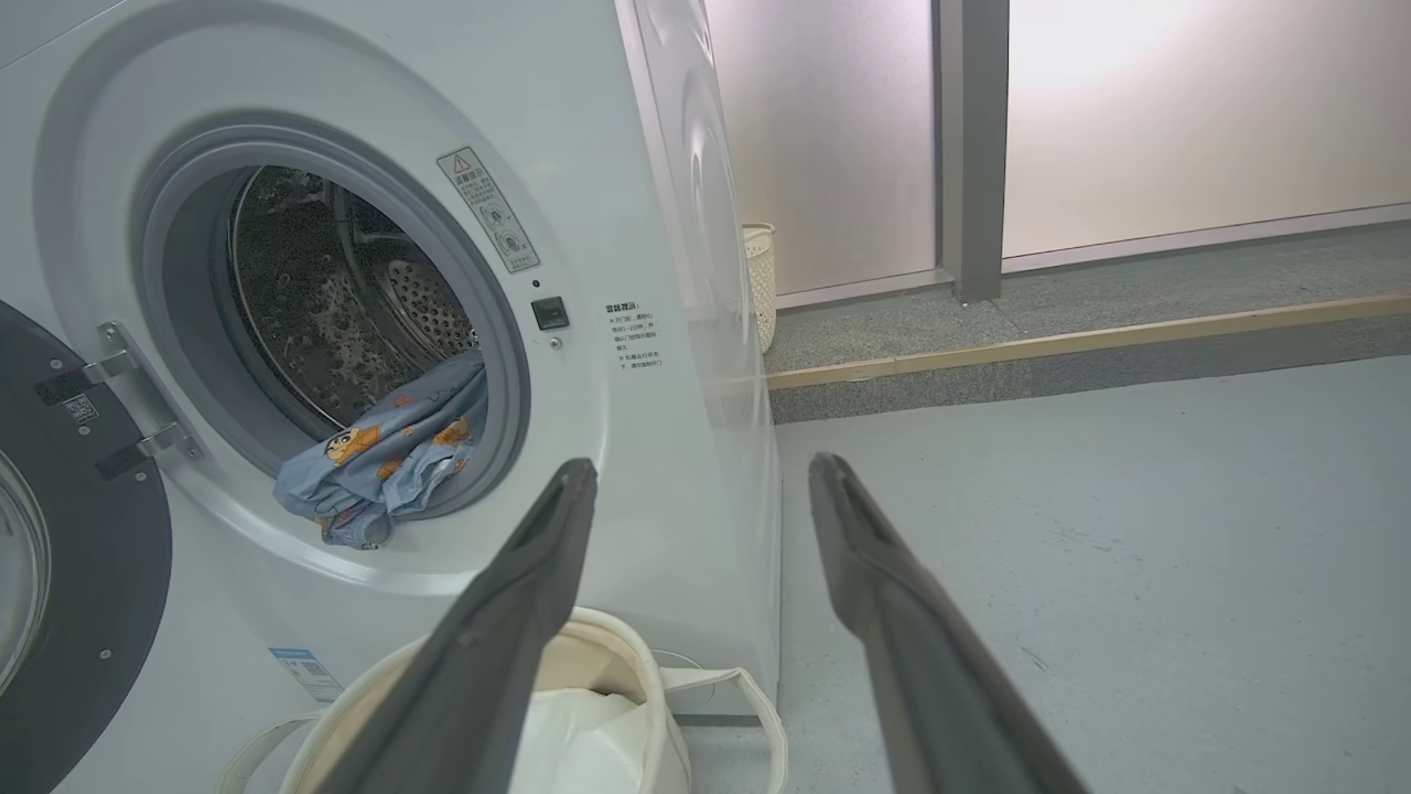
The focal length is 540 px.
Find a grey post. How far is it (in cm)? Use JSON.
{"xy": [971, 145], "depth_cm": 105.4}
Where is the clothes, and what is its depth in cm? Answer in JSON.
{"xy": [385, 463], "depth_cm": 49.1}
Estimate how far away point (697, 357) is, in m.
0.39
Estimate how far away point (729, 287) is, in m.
0.56
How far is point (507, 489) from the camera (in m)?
0.49
